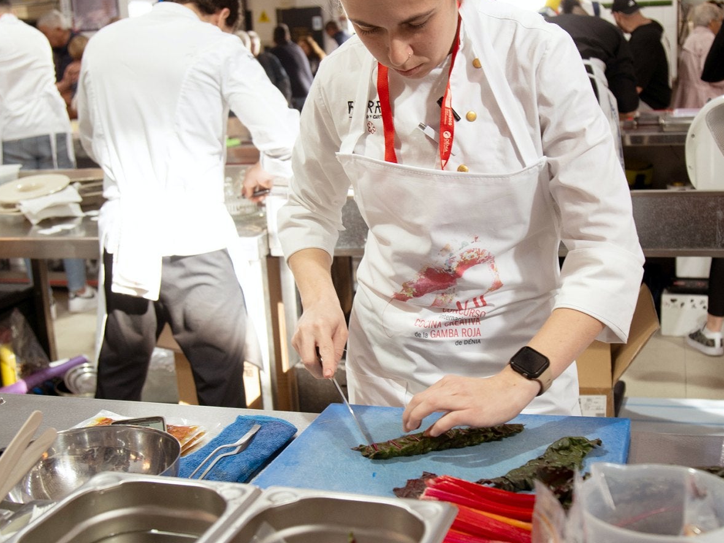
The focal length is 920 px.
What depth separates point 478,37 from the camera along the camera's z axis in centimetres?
155

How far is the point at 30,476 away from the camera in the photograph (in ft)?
4.80

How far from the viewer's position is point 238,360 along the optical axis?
10.5ft

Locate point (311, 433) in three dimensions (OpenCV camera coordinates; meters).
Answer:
(-0.09, 0.28, 1.59)

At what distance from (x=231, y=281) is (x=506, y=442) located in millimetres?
1782

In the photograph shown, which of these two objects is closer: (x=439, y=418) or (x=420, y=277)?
(x=439, y=418)

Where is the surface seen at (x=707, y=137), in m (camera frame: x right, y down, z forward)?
(1.50, -0.58, 3.97)

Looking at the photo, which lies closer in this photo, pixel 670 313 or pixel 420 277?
pixel 420 277

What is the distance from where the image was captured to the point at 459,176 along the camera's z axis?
158cm

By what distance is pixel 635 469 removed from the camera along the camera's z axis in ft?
3.23

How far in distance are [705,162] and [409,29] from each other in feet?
9.62

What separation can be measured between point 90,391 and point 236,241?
1400mm

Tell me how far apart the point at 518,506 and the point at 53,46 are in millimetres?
7010

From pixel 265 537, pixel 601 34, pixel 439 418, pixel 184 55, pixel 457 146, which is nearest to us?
pixel 265 537

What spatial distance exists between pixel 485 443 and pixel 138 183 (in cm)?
188

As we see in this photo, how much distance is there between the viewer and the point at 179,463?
1.48 metres

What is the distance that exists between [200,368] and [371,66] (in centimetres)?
177

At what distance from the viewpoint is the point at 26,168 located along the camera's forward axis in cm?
601

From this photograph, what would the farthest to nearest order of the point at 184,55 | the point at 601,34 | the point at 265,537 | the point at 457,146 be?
1. the point at 601,34
2. the point at 184,55
3. the point at 457,146
4. the point at 265,537

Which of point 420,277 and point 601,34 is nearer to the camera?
point 420,277

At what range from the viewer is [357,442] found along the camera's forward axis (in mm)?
1565

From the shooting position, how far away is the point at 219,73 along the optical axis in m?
3.03

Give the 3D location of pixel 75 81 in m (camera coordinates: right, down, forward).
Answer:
(-2.17, -1.43, 6.88)
